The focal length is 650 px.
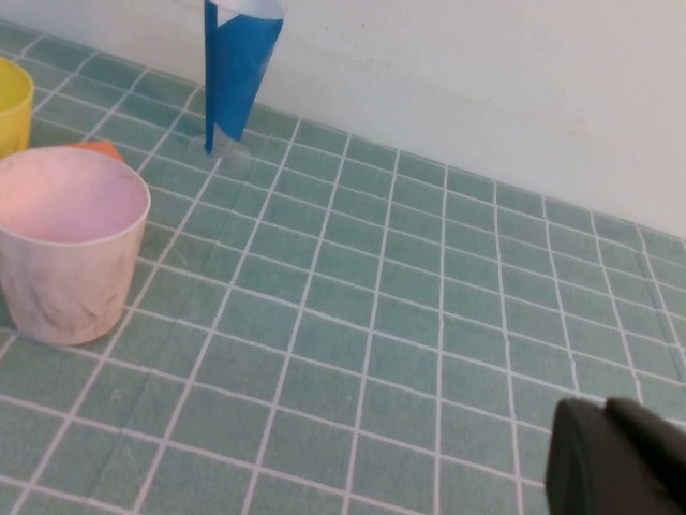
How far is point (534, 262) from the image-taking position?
1.830 ft

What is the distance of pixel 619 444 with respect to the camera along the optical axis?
94 mm

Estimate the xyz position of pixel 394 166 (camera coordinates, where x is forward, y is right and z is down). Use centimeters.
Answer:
(60.7, 5.6, -9.3)

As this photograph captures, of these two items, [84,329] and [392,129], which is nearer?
[84,329]

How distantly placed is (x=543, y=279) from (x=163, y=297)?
1.025ft

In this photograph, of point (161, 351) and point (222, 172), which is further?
point (222, 172)

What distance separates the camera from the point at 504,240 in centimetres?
56.8

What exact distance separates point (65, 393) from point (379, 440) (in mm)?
176

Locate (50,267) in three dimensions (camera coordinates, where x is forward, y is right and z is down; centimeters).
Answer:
(30.9, -13.5, 0.1)

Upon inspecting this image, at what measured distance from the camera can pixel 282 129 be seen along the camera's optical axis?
0.598m

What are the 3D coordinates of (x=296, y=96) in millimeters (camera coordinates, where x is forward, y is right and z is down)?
(614, -37, -161)

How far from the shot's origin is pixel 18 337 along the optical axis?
36.2 centimetres

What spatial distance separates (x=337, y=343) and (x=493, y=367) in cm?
11.4

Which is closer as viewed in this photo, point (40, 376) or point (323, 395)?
point (40, 376)

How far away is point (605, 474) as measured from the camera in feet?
0.282

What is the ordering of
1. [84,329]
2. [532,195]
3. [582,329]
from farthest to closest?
1. [532,195]
2. [582,329]
3. [84,329]

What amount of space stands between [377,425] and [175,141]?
0.295 meters

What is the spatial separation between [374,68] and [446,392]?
0.310 meters

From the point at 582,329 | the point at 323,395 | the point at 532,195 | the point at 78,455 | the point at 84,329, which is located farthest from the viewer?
the point at 532,195

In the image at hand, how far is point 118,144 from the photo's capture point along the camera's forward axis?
1.686 ft

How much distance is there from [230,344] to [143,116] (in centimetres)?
25.0

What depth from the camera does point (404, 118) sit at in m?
0.614

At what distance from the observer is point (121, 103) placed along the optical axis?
1.820 feet
